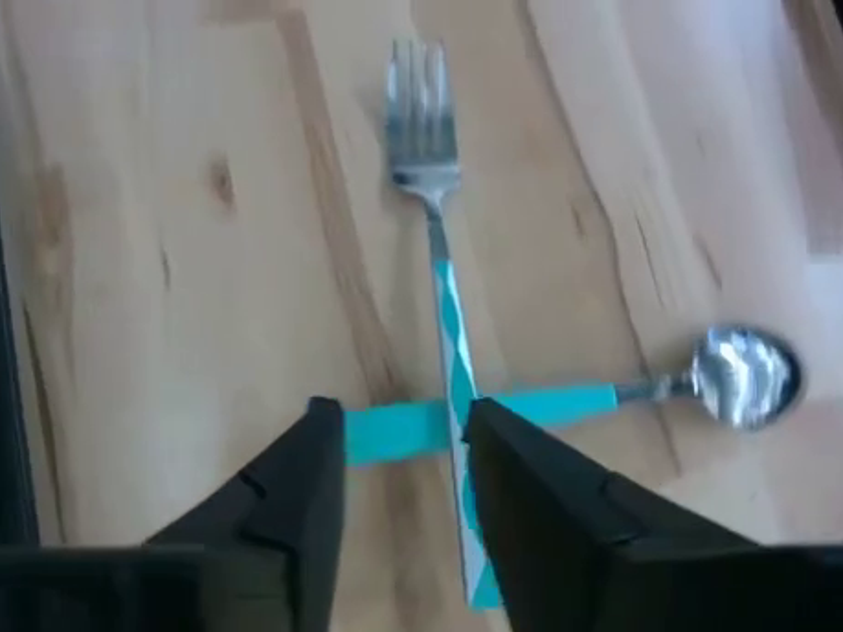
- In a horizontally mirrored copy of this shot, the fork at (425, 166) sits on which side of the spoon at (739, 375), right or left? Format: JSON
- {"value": "right"}
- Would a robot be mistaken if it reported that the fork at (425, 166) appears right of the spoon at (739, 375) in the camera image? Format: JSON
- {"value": "yes"}
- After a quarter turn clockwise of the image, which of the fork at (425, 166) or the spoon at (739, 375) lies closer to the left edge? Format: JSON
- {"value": "the spoon"}
